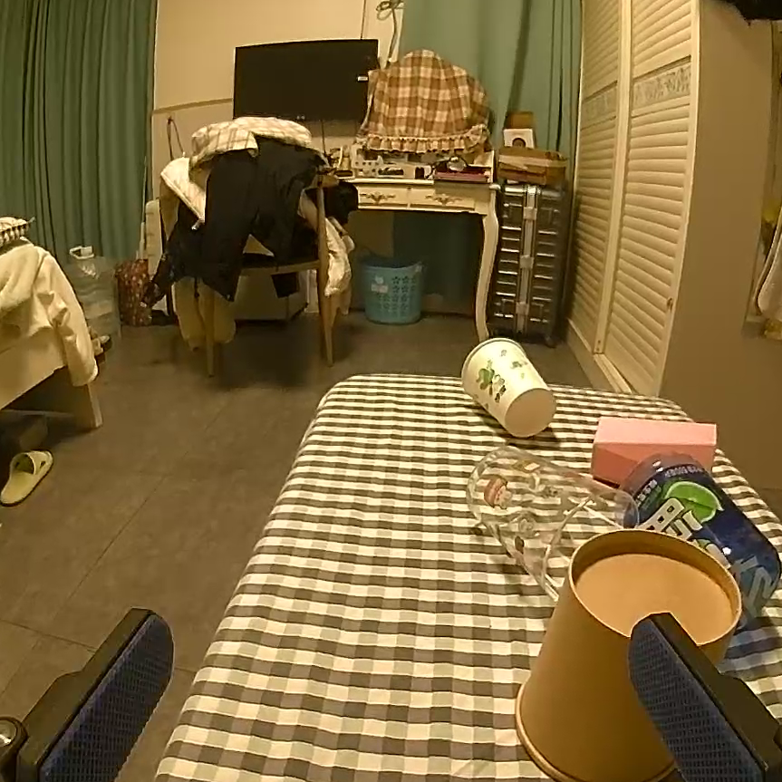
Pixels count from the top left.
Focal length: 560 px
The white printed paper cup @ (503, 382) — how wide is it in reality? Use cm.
~5.8 centimetres
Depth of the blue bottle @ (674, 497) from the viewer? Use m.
~0.294 metres
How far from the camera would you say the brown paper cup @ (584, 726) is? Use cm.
~18.9 centimetres
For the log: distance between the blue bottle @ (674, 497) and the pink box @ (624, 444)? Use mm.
~103 millimetres
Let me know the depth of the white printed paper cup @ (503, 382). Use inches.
~18.9 inches
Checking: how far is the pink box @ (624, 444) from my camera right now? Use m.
~0.391 metres
